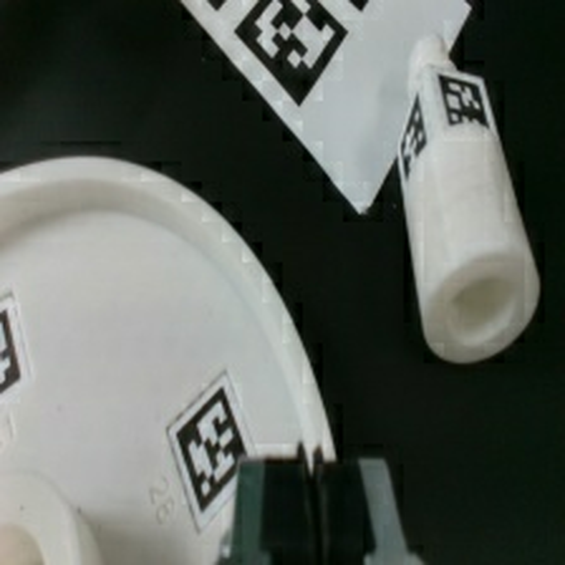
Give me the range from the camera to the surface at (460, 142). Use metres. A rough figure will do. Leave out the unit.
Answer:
0.17
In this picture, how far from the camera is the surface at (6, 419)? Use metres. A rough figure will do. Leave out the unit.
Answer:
0.13
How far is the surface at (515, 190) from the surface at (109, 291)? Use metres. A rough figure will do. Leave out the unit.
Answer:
0.20
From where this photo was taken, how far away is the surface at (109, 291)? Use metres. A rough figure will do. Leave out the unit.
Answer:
0.15
